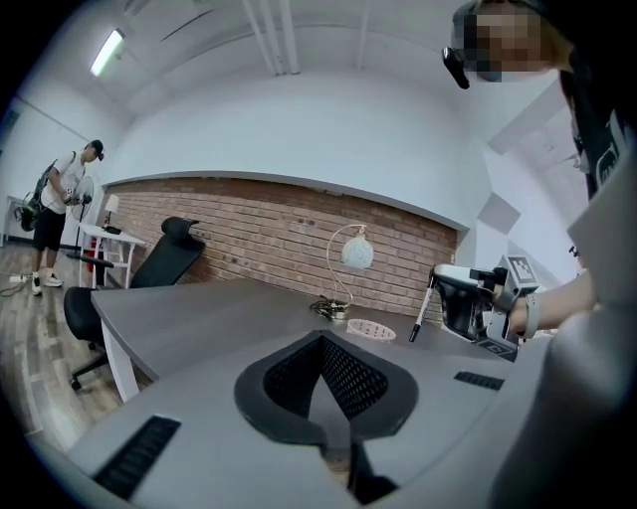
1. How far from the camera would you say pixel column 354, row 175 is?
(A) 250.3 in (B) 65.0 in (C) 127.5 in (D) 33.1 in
D
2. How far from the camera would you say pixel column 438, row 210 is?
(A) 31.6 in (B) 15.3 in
A
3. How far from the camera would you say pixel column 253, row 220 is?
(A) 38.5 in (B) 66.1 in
A
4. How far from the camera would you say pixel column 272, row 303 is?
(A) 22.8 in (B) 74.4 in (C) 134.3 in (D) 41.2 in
A
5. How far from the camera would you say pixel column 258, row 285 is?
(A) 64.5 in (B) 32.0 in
B
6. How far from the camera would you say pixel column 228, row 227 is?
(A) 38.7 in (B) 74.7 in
A
